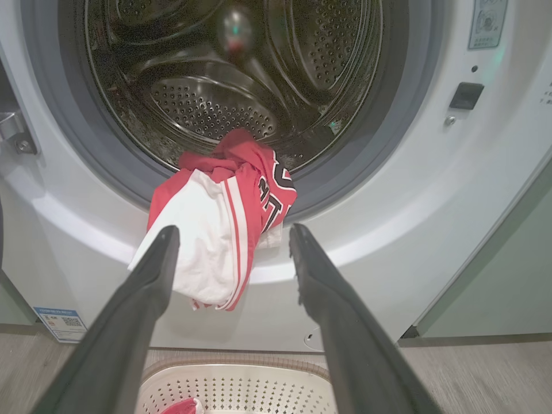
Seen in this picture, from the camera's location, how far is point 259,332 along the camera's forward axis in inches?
18.45

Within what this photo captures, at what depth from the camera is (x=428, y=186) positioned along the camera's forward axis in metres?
0.314

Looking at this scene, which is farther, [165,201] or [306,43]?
[306,43]

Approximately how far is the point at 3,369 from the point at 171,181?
1.648ft

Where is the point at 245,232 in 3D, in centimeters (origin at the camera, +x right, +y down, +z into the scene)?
(-3.4, 2.8, 30.6)

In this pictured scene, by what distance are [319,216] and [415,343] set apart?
0.438 meters

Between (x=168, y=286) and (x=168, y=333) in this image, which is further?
(x=168, y=333)

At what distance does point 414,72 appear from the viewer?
0.239 meters

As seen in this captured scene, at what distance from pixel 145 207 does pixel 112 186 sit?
0.135ft

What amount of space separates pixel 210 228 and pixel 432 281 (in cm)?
30.7

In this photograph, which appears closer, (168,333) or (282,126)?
(168,333)

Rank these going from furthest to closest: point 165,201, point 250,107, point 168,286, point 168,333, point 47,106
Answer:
1. point 250,107
2. point 168,333
3. point 165,201
4. point 47,106
5. point 168,286

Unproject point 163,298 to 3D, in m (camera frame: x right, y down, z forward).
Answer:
(-0.033, 0.026, 0.079)

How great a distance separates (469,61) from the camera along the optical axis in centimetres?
23.9

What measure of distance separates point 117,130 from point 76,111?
0.078 m

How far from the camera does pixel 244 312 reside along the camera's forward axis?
0.424 metres

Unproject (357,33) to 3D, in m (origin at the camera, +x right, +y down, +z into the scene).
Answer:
(0.157, -0.335, 0.551)

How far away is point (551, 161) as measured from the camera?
296 millimetres

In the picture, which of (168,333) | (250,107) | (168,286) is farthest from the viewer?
(250,107)

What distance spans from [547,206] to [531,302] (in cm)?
23.0

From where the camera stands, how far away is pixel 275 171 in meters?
0.332

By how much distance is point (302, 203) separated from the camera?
322 mm

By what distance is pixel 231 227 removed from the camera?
0.991ft
